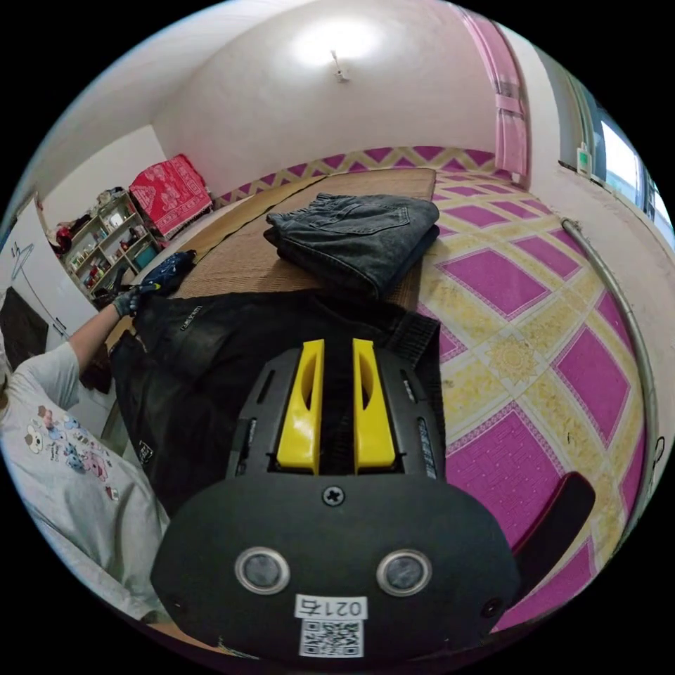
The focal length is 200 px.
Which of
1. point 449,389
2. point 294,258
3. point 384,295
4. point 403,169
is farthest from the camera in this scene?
point 403,169

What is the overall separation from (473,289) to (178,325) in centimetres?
76.4

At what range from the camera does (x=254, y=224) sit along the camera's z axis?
0.924 m

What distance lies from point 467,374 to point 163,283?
1129mm

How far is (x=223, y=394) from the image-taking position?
285 mm

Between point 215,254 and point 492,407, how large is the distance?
1.103 metres

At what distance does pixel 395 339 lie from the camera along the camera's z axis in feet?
0.869

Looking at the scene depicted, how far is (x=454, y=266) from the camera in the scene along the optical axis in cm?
37.5

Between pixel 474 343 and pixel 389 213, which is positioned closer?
pixel 474 343

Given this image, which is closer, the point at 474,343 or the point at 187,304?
the point at 474,343

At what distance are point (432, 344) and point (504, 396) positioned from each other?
12.8 cm

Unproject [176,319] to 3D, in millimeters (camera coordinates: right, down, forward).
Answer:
(-520, -76, 514)

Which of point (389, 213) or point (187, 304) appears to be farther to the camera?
point (187, 304)

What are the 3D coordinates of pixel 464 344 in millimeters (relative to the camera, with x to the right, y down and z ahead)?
(191, 3, 268)

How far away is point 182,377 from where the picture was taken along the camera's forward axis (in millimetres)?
344

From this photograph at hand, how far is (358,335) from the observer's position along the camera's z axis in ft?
0.976

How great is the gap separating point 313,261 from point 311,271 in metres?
0.048

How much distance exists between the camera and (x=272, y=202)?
1.218 meters

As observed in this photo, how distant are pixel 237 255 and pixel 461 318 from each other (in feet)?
2.594

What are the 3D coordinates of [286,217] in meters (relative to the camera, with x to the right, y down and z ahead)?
(-0.135, -0.323, 0.445)

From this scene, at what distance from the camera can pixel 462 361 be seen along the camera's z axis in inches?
10.03

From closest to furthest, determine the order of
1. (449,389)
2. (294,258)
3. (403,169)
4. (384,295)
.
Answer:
1. (449,389)
2. (384,295)
3. (294,258)
4. (403,169)

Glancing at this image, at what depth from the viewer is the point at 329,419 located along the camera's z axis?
23.9 centimetres
